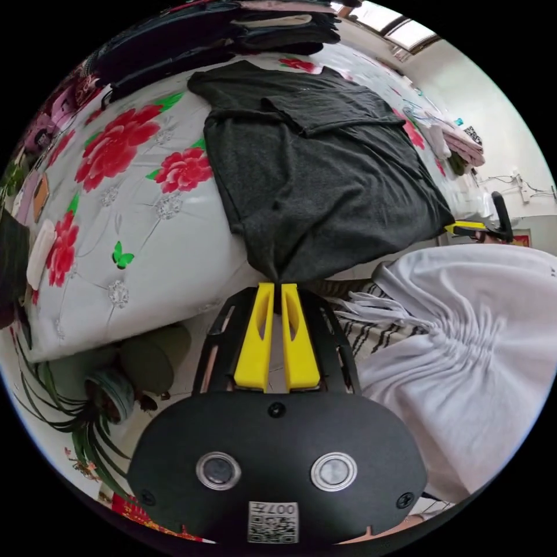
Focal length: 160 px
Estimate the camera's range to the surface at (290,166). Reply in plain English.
The surface at (290,166) is at a depth of 178 mm.
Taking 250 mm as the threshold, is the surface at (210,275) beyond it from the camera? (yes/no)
No.
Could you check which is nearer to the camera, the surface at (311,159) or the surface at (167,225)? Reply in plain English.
Weighing the surface at (311,159) against the surface at (167,225) for camera distance, the nearer is the surface at (167,225).
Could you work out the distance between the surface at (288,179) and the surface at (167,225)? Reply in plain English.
Straight-line distance, the surface at (288,179) to the surface at (167,225): 158 mm.
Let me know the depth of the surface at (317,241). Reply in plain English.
The camera sees the surface at (317,241) at a depth of 205 mm.
